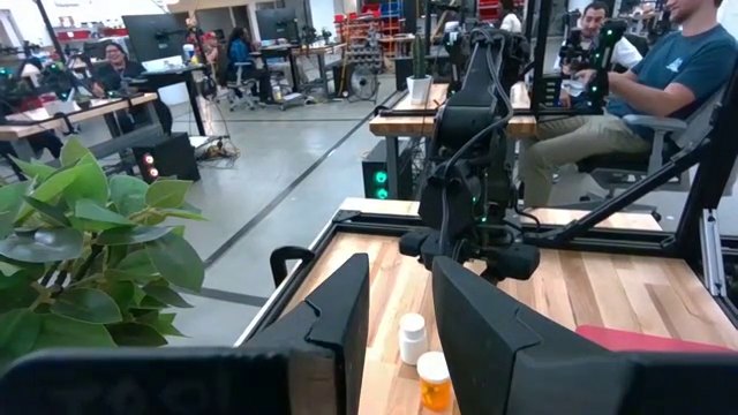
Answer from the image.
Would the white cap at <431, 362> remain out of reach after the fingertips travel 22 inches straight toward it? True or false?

False.

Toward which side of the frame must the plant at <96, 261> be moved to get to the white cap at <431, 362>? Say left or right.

Right.

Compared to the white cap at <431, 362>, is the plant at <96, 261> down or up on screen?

Up.

